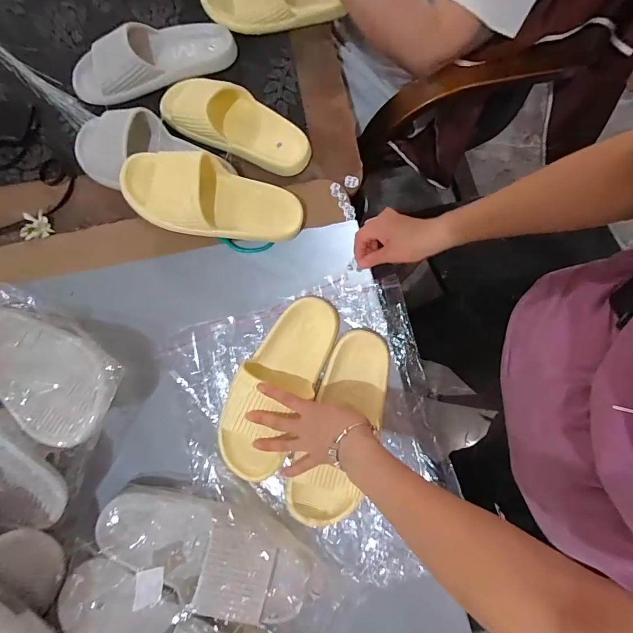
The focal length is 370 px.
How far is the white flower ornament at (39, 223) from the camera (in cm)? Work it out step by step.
Opposite edges: (19, 231), (54, 231)
Actual span parallel to the image plane ≈ 5.3 cm
Span in pixels = 54 - 19 = 35 px
Distance = focal length · actual span / span in pixels = 370 · 5.3 / 35 = 56.0 cm
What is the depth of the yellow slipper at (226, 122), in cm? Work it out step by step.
Opposite edges: (163, 94), (311, 156)
Actual span parallel to the image plane ≈ 24.7 cm
Span in pixels = √((311 - 163)² + (156 - 94)²) = 160 px
Distance = focal length · actual span / span in pixels = 370 · 24.7 / 160 = 57.1 cm
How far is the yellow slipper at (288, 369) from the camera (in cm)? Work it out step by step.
Opposite edges: (316, 296), (233, 472)
Actual span parallel to the image plane ≈ 26.1 cm
Span in pixels = √((316 - 233)² + (472 - 296)²) = 195 px
Distance = focal length · actual span / span in pixels = 370 · 26.1 / 195 = 49.5 cm
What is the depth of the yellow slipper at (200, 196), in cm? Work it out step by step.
Opposite edges: (120, 185), (302, 204)
Actual span parallel to the image plane ≈ 25.8 cm
Span in pixels = √((302 - 120)² + (204 - 185)²) = 183 px
Distance = focal length · actual span / span in pixels = 370 · 25.8 / 183 = 52.2 cm
